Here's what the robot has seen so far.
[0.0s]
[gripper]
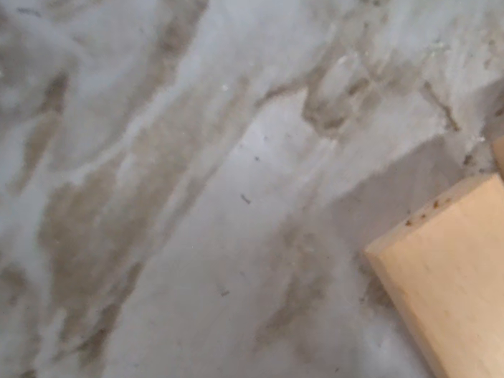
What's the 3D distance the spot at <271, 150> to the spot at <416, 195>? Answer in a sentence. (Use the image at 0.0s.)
It's about 29 mm.
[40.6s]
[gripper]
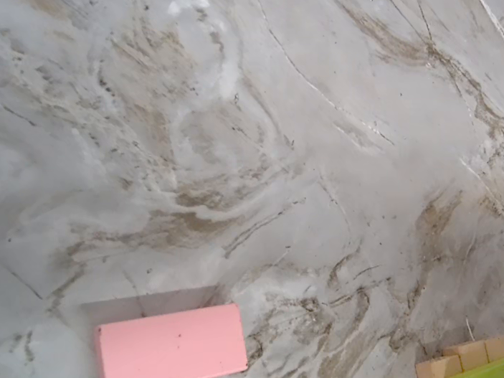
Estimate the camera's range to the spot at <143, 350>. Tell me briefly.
About 203 mm.
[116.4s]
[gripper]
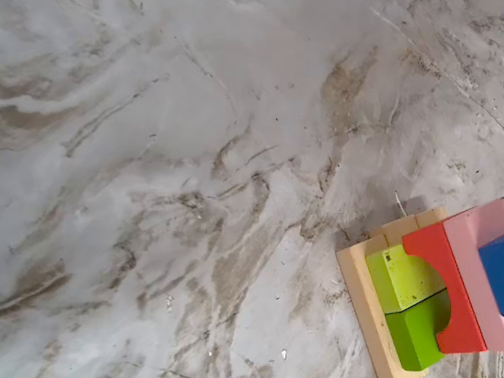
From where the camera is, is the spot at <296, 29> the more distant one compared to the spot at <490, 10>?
no
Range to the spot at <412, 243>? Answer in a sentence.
The depth is 229 mm.
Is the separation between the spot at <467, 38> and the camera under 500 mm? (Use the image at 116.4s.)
yes
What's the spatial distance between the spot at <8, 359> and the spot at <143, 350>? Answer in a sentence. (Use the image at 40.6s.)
I get 49 mm.
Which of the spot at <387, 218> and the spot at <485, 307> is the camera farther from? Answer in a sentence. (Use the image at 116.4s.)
The spot at <387, 218>, it's more distant.
